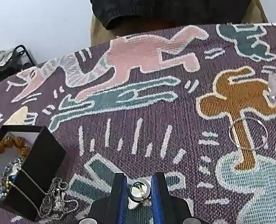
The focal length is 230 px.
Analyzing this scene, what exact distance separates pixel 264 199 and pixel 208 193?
61 millimetres

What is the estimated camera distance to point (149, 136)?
0.302 metres

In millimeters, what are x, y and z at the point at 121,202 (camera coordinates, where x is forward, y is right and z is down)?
(91, -7, 38)

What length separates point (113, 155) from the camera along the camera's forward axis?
29.5cm

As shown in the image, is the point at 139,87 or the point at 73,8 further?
the point at 73,8

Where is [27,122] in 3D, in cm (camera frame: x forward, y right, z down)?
(40.4, -21.3, 1.9)

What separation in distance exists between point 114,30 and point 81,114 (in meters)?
0.338

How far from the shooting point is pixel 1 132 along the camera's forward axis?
31.5cm

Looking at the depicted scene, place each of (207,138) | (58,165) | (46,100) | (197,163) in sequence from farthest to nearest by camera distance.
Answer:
(46,100) > (58,165) > (207,138) > (197,163)

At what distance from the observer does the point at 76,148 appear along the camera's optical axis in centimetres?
32.1

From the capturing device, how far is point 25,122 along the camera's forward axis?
1.341 feet

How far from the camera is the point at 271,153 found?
230 mm

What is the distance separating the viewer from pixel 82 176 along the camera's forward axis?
282 mm

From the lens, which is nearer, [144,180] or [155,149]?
[144,180]

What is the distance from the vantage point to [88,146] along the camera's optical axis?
0.317 meters

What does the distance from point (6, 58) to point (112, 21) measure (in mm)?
1492

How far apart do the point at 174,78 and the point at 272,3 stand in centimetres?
129.2
